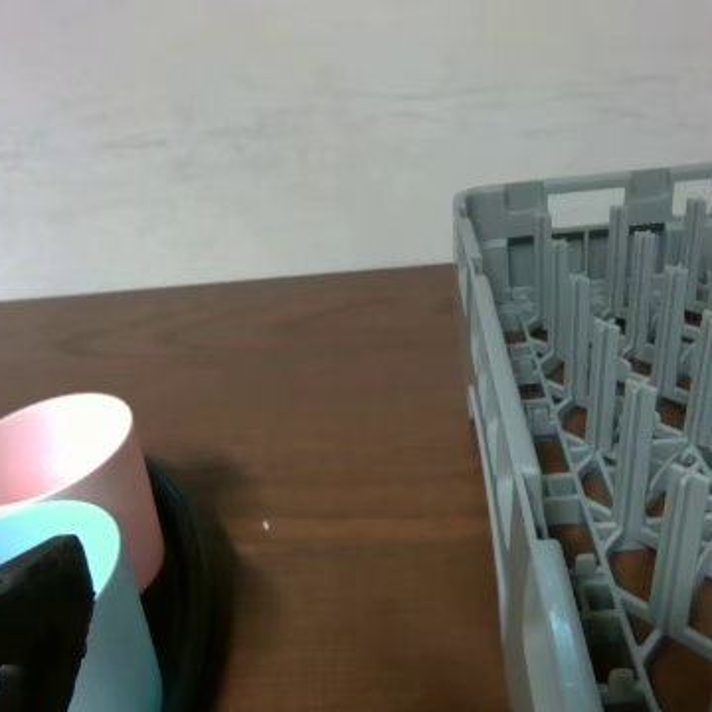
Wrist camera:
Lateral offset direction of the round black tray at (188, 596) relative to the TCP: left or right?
Easy: left.
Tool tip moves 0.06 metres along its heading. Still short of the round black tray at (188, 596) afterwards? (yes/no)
yes
